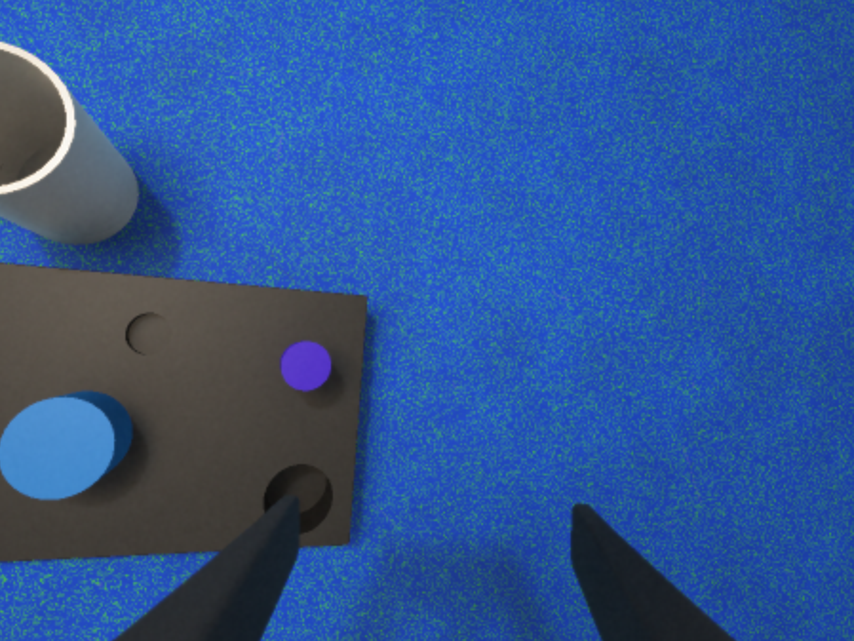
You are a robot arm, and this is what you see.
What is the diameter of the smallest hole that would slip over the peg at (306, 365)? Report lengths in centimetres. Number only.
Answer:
2.5
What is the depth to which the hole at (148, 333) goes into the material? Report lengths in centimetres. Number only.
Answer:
0.6
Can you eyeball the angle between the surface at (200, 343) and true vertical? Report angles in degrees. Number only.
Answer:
90
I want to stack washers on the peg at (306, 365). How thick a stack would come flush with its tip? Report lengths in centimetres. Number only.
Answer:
3.9
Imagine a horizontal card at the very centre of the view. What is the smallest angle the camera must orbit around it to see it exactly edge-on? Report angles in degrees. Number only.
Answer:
73
